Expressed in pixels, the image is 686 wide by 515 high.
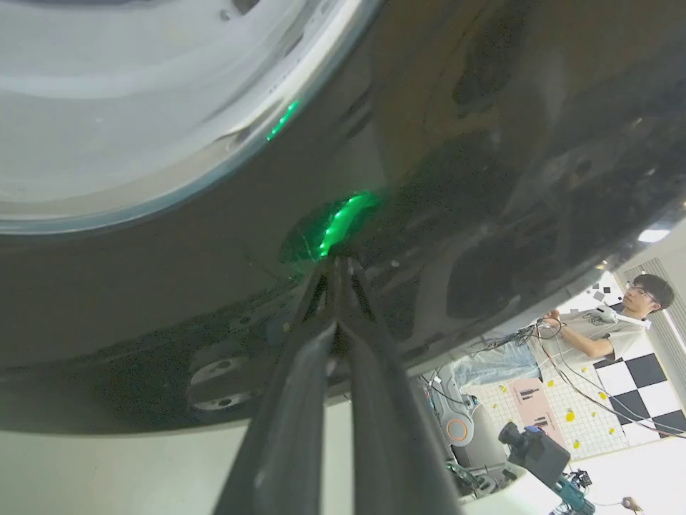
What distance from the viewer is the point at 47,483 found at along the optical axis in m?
0.42

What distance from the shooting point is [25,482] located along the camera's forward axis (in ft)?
1.31

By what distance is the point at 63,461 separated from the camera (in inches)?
17.64

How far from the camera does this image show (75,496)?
1.460 feet

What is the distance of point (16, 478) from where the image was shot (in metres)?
0.39
